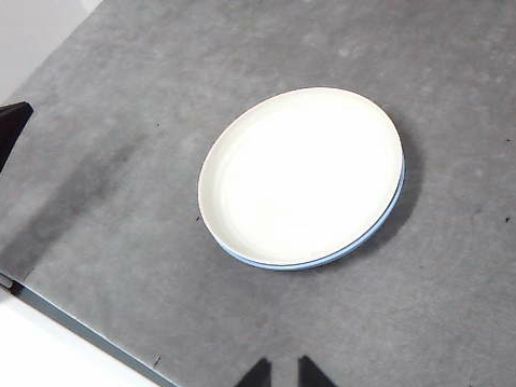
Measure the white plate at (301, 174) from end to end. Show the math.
Actual size ≈ 20.0 cm
Opposite edges: (206, 227), (397, 131)
Size in the image = sqrt((397 - 206)^2 + (227 - 131)^2) = 214 px
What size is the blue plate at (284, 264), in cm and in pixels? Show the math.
Actual size ≈ 20.0 cm
Opposite edges: (206, 227), (397, 131)
Size in the image = sqrt((397 - 206)^2 + (227 - 131)^2) = 214 px
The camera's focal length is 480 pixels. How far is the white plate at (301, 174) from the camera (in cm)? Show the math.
Depth = focal length * actual size / size in the image = 480 * 20.0 / 214 = 44.9 cm
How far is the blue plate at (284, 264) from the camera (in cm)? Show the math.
Depth = focal length * actual size / size in the image = 480 * 20.0 / 214 = 44.9 cm
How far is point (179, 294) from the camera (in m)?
0.47
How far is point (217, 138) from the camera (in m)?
0.57
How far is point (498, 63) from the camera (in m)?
0.50
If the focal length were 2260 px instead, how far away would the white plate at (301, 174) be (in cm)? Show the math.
Depth = focal length * actual size / size in the image = 2260 * 20.0 / 214 = 211.2 cm
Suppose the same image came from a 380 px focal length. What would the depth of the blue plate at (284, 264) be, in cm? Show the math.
Depth = focal length * actual size / size in the image = 380 * 20.0 / 214 = 35.5 cm
